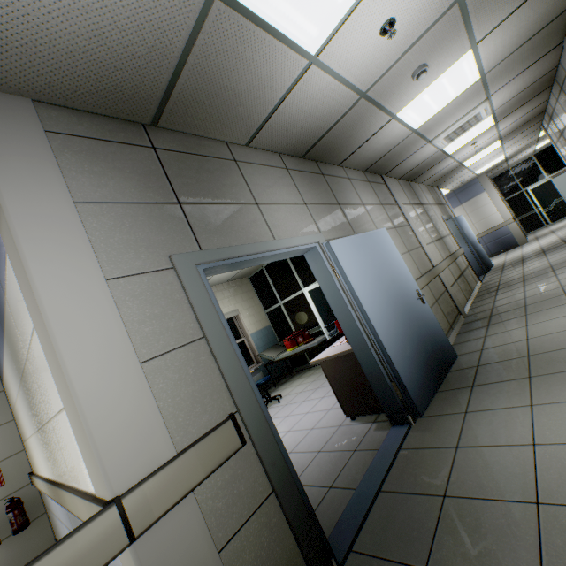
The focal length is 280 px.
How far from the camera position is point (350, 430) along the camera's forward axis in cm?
335

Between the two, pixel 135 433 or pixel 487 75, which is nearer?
pixel 135 433

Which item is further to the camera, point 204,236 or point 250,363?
point 250,363

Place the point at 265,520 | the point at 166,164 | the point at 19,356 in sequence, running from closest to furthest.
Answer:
the point at 265,520
the point at 166,164
the point at 19,356

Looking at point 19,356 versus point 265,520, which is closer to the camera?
point 265,520

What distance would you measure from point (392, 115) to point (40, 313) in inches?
170

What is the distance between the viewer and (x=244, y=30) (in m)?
1.85

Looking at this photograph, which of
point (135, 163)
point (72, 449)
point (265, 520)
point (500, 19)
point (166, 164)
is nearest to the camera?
point (265, 520)

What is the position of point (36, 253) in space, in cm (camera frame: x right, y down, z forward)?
(-117, -14, 135)

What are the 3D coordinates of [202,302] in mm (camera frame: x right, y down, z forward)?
(-517, 123, 1829)

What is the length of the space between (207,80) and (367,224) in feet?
9.67

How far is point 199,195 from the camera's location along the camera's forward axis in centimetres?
224

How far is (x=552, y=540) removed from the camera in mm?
1345

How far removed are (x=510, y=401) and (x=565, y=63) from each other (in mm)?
5608

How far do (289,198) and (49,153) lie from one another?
6.80 feet

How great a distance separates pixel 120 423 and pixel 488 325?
5146 millimetres

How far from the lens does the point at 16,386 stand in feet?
10.5

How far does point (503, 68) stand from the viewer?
3990mm

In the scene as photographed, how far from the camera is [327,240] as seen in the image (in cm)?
328

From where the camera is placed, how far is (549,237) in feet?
32.4

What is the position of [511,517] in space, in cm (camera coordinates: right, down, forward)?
(124, 127, 153)

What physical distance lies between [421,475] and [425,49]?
12.8 feet

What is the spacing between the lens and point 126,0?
4.72ft
